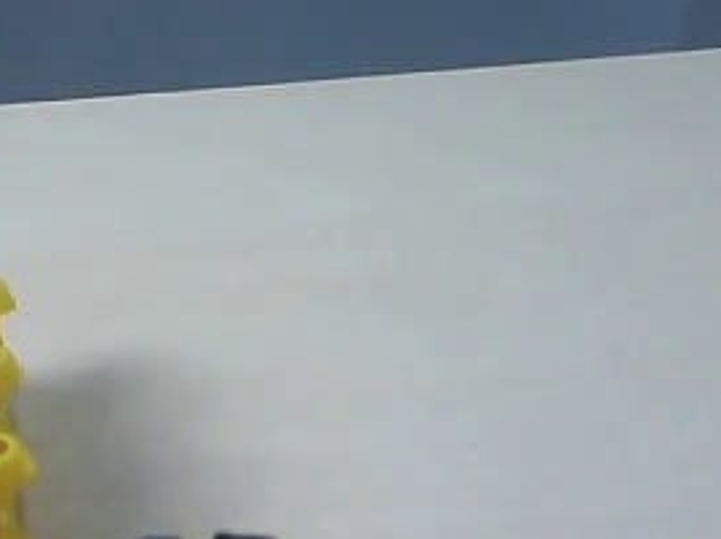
distance camera to point x=431, y=412: 45 cm
point x=57, y=340 z-depth: 48 cm
nearer to lens (point x=316, y=121 / point x=166, y=510): Point x=166, y=510
sensor-to-point x=636, y=62 distance: 72 cm
depth diff point x=153, y=150 - point x=321, y=289: 11 cm
